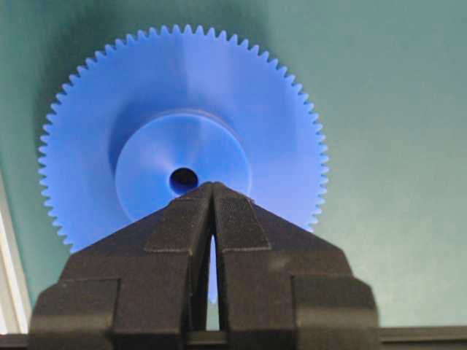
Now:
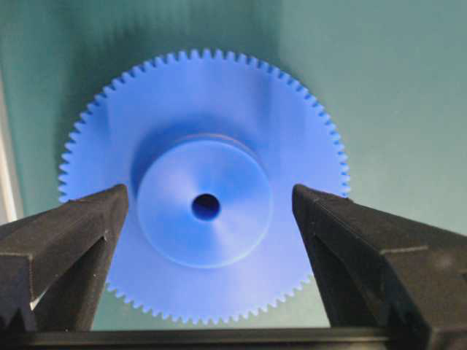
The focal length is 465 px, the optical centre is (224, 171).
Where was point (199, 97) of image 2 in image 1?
[178, 72]
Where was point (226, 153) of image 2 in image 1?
[203, 127]
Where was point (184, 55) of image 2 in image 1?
[166, 29]
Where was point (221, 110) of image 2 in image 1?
[199, 85]
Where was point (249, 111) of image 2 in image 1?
[227, 87]
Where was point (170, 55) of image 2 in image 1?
[152, 29]
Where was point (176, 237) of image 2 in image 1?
hidden
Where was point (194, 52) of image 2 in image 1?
[176, 26]
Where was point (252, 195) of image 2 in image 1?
[229, 171]
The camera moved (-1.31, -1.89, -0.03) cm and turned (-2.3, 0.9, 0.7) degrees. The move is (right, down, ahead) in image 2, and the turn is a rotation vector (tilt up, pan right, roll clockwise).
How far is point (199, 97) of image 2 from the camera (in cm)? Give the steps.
Same point in image 1: (178, 72)
Lens distortion: small
Without the rotation = (178, 72) rotated by (2.3, -0.9, -0.7) degrees = (169, 53)
Disparity in y = 53 − 97 = -44 px
Pixels from centre = 53 − 171 = -118 px
Depth = (focal length × move down − pixels from centre × move ahead) ÷ disparity = (465 × (-1.89) − (-118) × (-0.03)) ÷ (-44) = (-878.85 − 3.54) ÷ (-44) = -882.39 ÷ (-44) = 20.1 cm
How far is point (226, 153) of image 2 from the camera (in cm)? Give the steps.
Same point in image 1: (203, 127)
Lens distortion: small
Without the rotation = (203, 127) rotated by (2.3, -0.9, -0.7) degrees = (195, 108)
Disparity in y = 108 − 153 = -45 px
Pixels from centre = 108 − 171 = -63 px
Depth = (focal length × move down − pixels from centre × move ahead) ÷ disparity = (465 × (-1.89) − (-63) × (-0.03)) ÷ (-45) = (-878.85 − 1.89) ÷ (-45) = -880.74 ÷ (-45) = 19.6 cm
